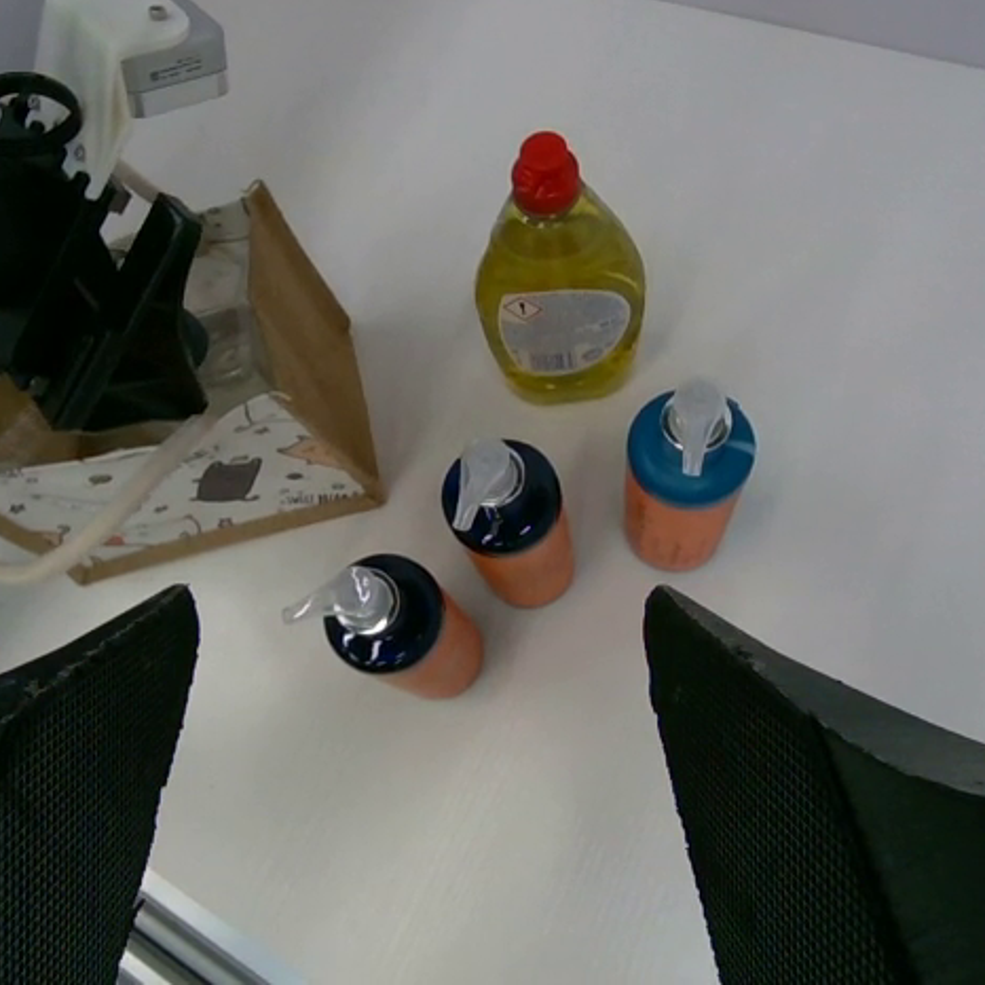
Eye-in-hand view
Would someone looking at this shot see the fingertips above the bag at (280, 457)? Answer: nope
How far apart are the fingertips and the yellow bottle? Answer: 29.0 centimeters
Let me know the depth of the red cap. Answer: 34.8 centimeters
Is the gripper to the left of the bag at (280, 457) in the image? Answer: nope
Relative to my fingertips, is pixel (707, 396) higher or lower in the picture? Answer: higher
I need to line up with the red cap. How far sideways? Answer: 5.1 centimeters to the right
